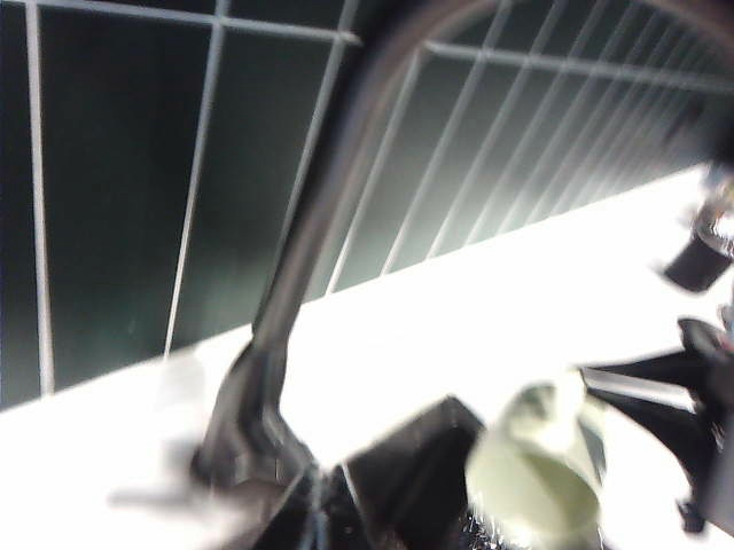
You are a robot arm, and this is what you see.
Query: Camera distance of the faucet pipe at pixel (322, 229) in inches? Roughly is fine. Answer in a sentence.
Result: By my estimate, the faucet pipe at pixel (322, 229) is 10 inches from the camera.
Query: What is the depth value of the surface at (634, 232) in inches? Roughly is fine. Answer in a sentence.
Result: The distance between the lens and the surface at (634, 232) is 42 inches.
Query: Please tell me the depth of the surface at (447, 78) as seen from the camera. Report lengths in inches. Roughly is fine. Answer in a sentence.
Result: The surface at (447, 78) lies at roughly 16 inches from the camera.
Query: For this image, determine the depth of the mug at pixel (533, 474). Report lengths in inches. Roughly is fine. Answer in a sentence.
Result: The estimated depth of the mug at pixel (533, 474) from the camera is 14 inches.
